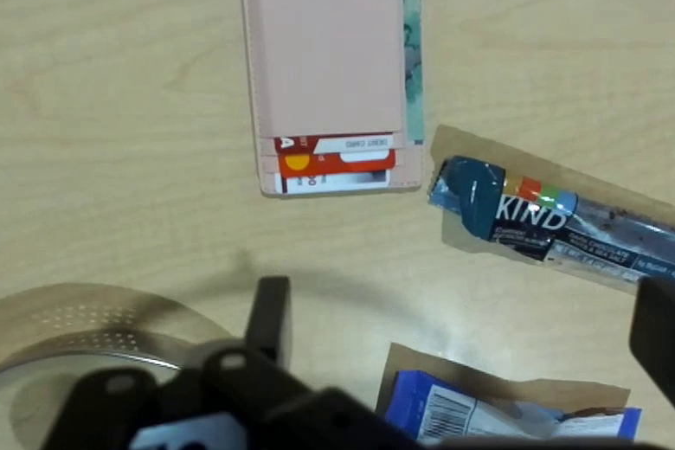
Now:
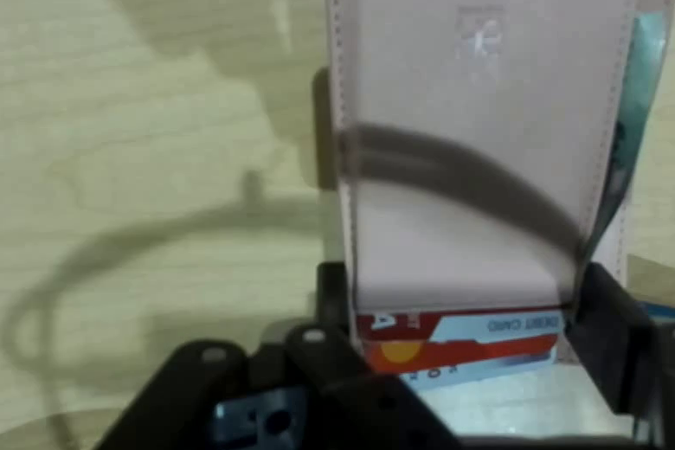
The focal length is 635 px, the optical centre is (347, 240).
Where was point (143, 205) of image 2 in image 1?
[84, 112]
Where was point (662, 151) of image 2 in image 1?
[468, 55]
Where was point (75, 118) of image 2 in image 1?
[30, 45]
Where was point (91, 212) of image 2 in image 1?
[44, 120]
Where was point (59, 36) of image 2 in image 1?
out of view
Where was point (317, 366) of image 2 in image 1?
on the gripper
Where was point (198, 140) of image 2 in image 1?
[124, 59]
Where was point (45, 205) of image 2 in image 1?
[9, 116]
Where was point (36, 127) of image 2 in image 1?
[0, 54]
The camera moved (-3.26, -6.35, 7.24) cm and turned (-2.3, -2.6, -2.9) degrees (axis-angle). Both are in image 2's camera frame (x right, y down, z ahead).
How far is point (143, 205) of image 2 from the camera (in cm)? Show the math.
Match in image 1: (84, 112)
Lens distortion: small
Corrected for the turn = (84, 112) rotated by (2.3, 2.6, 2.9) degrees = (122, 75)
Shift in y = 75 - 205 = -130 px
Pixels from centre = 75 - 240 = -165 px
Depth = (focal length * move down - pixels from centre * move ahead) / shift = (635 * (-6.35) - (-165) * 7.24) / (-130) = (-4032.25 - (-1194.6)) / (-130) = -2837.65 / (-130) = 21.8 cm
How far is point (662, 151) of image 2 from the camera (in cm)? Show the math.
Match in image 1: (468, 55)
Lens distortion: small
Corrected for the turn = (468, 55) rotated by (2.3, 2.6, 2.9) degrees = (510, 32)
Shift in x = 510 - 662 = -152 px
Pixels from centre = 510 - 347 = 163 px
Depth = (focal length * move right - pixels from centre * move ahead) / shift = (635 * (-3.26) - 163 * 7.24) / (-152) = (-2070.1 - 1180.12) / (-152) = -3250.22 / (-152) = 21.4 cm
